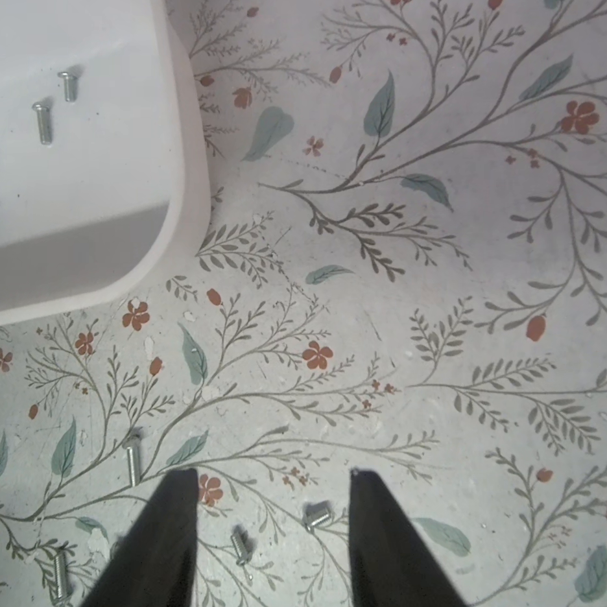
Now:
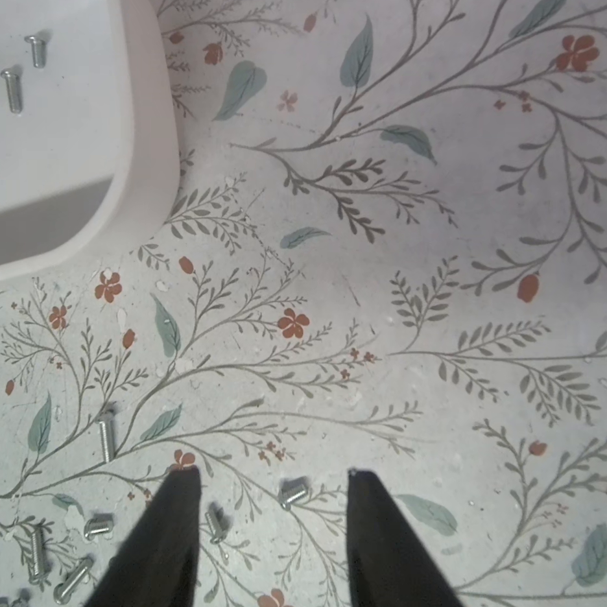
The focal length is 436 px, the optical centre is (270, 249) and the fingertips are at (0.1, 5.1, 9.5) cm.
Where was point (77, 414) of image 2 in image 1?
[102, 439]
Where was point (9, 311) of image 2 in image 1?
[34, 336]
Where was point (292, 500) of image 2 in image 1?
[316, 523]
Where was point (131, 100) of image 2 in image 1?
[182, 151]
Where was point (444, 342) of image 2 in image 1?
[459, 375]
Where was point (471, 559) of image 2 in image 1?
[484, 578]
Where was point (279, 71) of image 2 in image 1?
[306, 118]
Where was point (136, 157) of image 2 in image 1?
[184, 200]
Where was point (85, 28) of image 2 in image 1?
[119, 68]
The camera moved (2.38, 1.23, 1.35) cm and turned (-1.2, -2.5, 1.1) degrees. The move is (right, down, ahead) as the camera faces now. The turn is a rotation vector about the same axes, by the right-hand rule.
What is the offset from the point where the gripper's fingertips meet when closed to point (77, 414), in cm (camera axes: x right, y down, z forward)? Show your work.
In image 1: (102, 439)
Lens distortion: small
With the camera's turn undone = (102, 439) rotated by (1.2, 2.5, -1.1) degrees = (128, 428)
Shift in x = 128 - 77 = 51 px
Pixels from centre = 128 - 270 = -142 px
Depth = (focal length * move right - pixels from centre * move ahead) / shift = (436 * 2.38 - (-142) * 1.35) / 51 = (1037.68 - (-191.7)) / 51 = 1229.38 / 51 = 24.1 cm
Right of the camera: about -10.7 cm
Down from the camera: about 8.5 cm
From the fingertips = (right, down, depth) - fingertips = (-10.7, 8.5, 24.1) - (0.1, 5.1, 9.5) = (-10.8, 3.4, 14.6) cm
Between the fingers? no
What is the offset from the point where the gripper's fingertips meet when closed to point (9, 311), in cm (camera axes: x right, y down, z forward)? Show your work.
In image 1: (34, 336)
Lens distortion: small
With the camera's turn undone = (34, 336) rotated by (1.2, 2.5, -1.1) degrees = (60, 329)
Shift in x = 60 - 9 = 51 px
Pixels from centre = 60 - 270 = -210 px
Depth = (focal length * move right - pixels from centre * move ahead) / shift = (436 * 2.38 - (-210) * 1.35) / 51 = (1037.68 - (-283.5)) / 51 = 1321.18 / 51 = 25.9 cm
Right of the camera: about -15.5 cm
Down from the camera: about 3.4 cm
From the fingertips = (right, down, depth) - fingertips = (-15.5, 3.4, 25.9) - (0.1, 5.1, 9.5) = (-15.6, -1.7, 16.4) cm
Between the fingers? no
